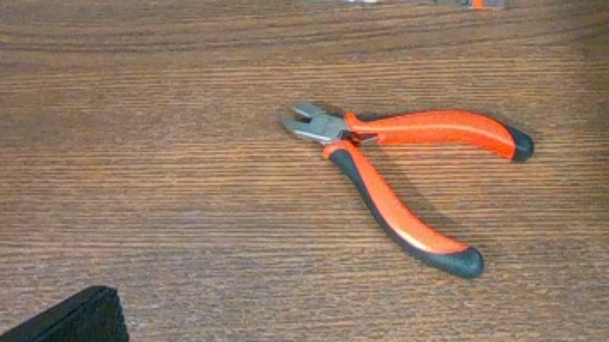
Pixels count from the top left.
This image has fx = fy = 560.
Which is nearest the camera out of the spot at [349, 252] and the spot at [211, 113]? the spot at [349, 252]
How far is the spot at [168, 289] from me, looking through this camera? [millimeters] around 239 millimeters
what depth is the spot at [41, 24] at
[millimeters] around 327 millimeters
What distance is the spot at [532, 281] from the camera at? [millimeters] around 210 millimeters
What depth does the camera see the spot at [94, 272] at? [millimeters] around 250 millimeters
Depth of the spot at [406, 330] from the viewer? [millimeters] around 212 millimeters
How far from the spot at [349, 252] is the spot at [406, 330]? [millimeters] around 38 millimeters
